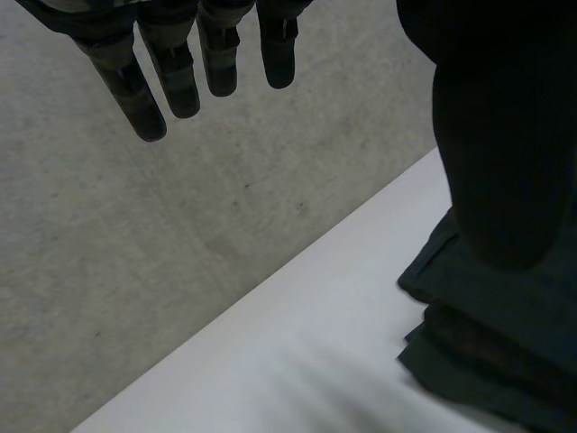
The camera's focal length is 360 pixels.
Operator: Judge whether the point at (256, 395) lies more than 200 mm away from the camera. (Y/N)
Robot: Y
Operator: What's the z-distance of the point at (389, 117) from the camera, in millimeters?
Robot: 811 mm
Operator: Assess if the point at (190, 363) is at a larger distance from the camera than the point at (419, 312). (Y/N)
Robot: Y
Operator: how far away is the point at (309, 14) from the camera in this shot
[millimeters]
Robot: 734 mm
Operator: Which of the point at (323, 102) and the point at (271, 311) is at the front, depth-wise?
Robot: The point at (271, 311)
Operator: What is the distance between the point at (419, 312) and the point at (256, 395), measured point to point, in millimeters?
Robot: 183 mm
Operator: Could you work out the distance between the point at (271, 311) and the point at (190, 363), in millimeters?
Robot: 142 mm
